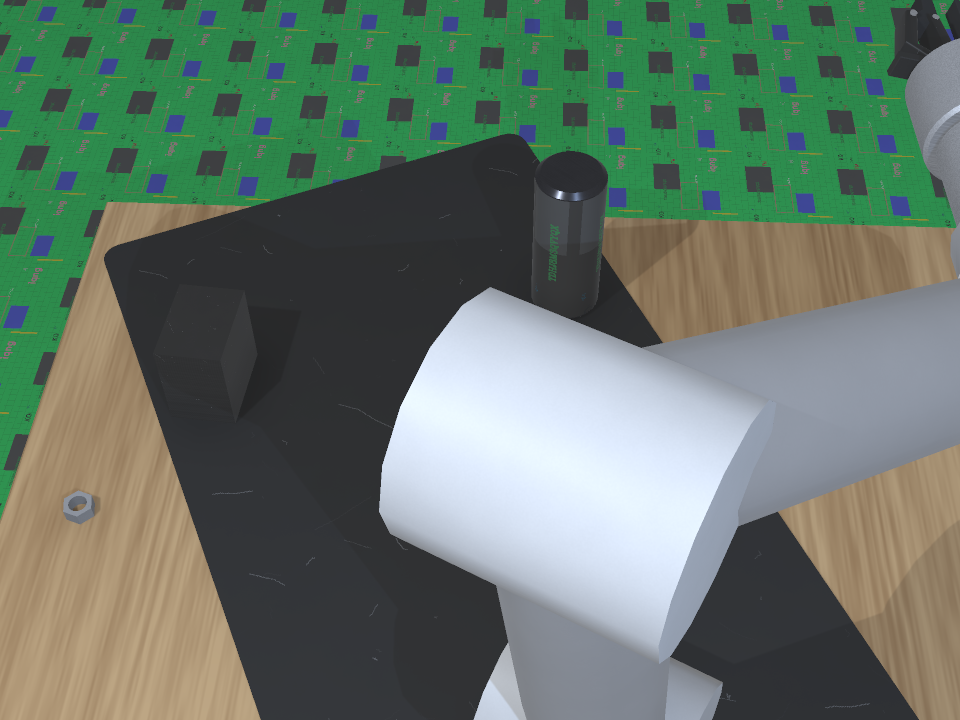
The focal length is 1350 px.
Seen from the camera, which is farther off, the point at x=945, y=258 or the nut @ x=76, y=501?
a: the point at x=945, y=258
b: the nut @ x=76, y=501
a
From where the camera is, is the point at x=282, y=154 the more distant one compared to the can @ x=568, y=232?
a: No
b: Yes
b
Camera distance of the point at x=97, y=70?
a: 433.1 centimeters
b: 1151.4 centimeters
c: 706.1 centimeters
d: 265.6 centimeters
d
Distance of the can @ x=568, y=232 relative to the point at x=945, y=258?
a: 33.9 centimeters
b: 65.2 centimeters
a
